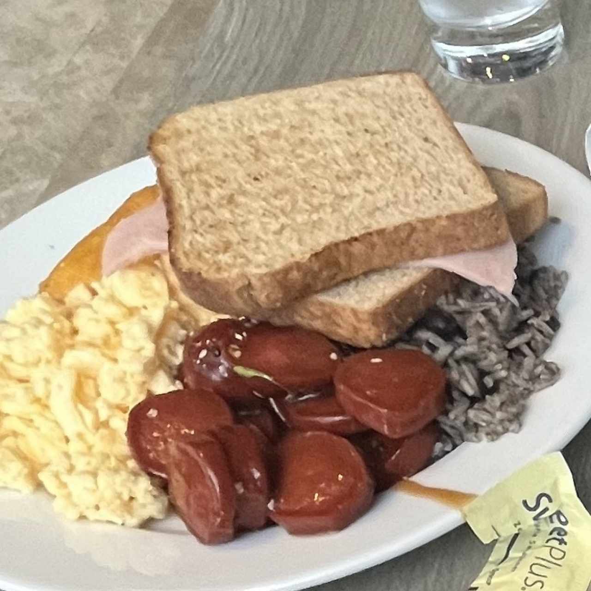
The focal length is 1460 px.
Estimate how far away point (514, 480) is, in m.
0.405
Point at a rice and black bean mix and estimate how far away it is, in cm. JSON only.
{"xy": [491, 351], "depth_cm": 44.7}
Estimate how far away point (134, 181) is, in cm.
57.1
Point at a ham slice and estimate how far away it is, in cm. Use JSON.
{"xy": [155, 242], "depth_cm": 49.8}
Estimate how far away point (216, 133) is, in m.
0.525
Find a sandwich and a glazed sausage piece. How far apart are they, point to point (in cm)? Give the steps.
Sandwich: pixel (317, 191), depth: about 48.9 cm
Glazed sausage piece: pixel (259, 356), depth: about 44.5 cm
Difference across the image: about 5.6 cm
Depth difference = 48.9 - 44.5 = 4.4 cm
Distance = sqrt(difference across the image^2 + depth difference^2) = sqrt(5.6^2 + 4.4^2) = 7.1 cm
